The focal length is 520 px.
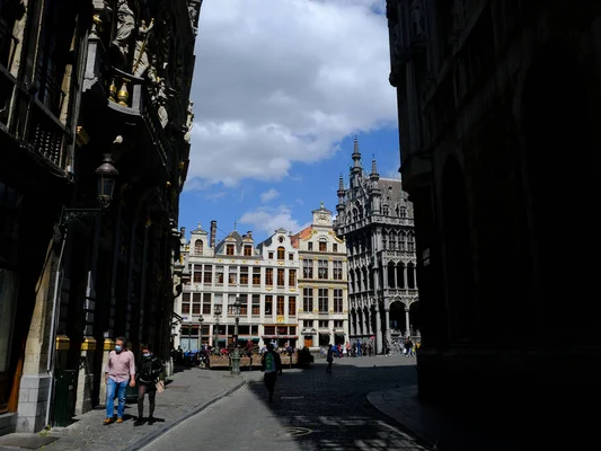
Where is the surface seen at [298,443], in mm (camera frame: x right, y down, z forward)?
(-36, 3735, 8910)

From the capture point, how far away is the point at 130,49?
1565 centimetres

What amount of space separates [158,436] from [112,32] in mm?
10466

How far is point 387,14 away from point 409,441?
53.4ft

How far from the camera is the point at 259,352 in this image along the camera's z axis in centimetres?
4031

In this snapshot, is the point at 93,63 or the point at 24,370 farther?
the point at 93,63

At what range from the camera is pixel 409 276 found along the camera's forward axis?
2789 inches

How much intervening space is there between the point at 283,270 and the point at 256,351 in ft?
85.6

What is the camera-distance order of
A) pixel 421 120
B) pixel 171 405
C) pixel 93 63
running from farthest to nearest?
1. pixel 421 120
2. pixel 171 405
3. pixel 93 63

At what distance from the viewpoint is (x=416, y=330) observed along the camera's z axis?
67.9 m

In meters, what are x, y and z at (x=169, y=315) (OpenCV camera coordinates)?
(-7.53, 5.17, 30.20)

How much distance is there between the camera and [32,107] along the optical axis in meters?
9.77

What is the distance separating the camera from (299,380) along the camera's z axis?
2538 cm

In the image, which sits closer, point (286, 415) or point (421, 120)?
point (286, 415)

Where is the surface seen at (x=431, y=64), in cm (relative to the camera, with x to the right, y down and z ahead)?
(402, -494, 1590)

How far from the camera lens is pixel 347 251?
7778 centimetres

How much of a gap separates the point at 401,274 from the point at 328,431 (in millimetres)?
61929

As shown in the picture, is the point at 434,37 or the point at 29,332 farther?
the point at 434,37

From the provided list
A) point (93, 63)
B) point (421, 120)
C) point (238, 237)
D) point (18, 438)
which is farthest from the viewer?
point (238, 237)

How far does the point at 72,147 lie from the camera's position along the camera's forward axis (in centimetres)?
1139

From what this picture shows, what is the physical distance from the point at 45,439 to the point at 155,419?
284 cm

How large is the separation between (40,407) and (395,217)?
214 ft

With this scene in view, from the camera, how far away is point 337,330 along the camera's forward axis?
7083 cm
